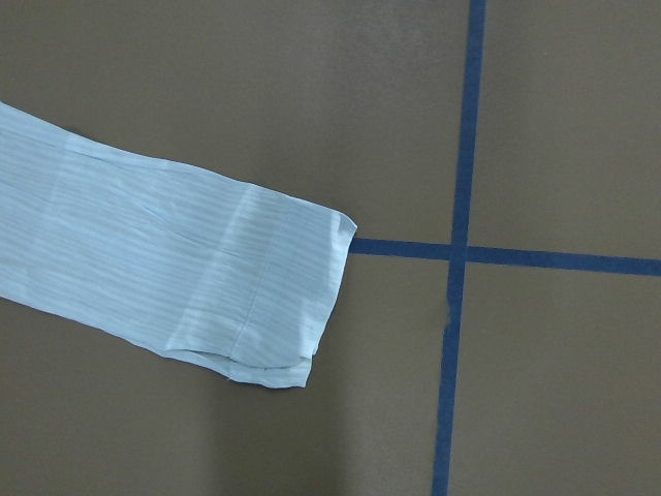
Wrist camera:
The distance from the camera to the spot at (483,126) is thirty centimetres.
Seen from the camera, the spot at (517,396) lies at a depth of thirty centimetres.
The distance from the camera to the spot at (509,79) is thirty centimetres.
The spot at (557,391) and the spot at (581,146) sit about fifteen centimetres from each other.
The vector from the spot at (356,272) to the spot at (483,126) has a length of twelve centimetres.
